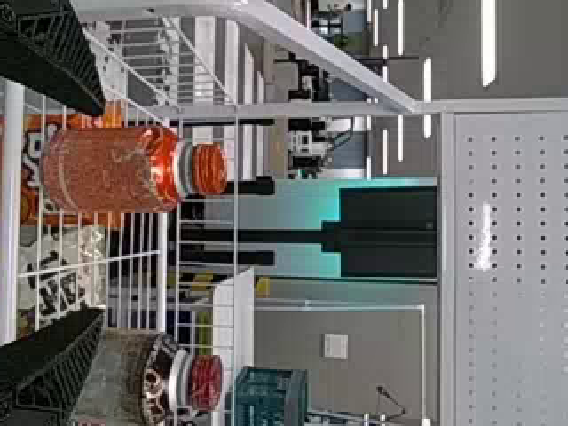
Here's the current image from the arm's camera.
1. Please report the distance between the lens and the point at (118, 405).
About 26.6 cm.
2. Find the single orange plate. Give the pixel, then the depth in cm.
I don't see a single orange plate.
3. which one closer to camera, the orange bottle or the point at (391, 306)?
The orange bottle, by the look of it.
